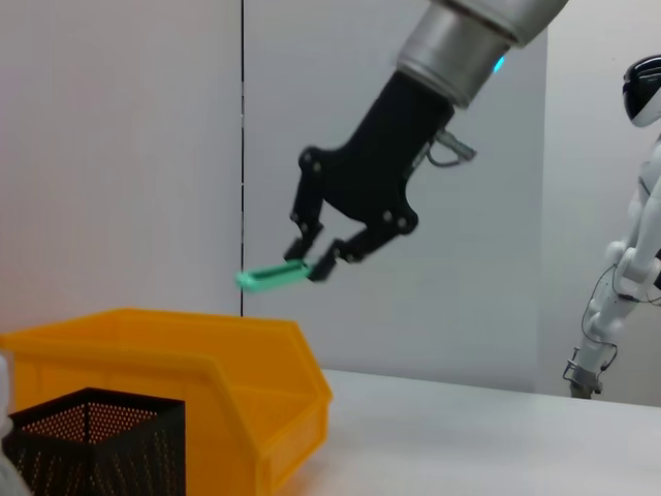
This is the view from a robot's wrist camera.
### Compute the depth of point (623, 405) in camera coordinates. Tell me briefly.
Depth: 71.2cm.

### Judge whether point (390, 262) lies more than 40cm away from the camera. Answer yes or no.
yes

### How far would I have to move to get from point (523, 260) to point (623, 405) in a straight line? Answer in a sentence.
That's roughly 19.6cm.

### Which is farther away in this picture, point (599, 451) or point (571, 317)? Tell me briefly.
Point (571, 317), I'd say.

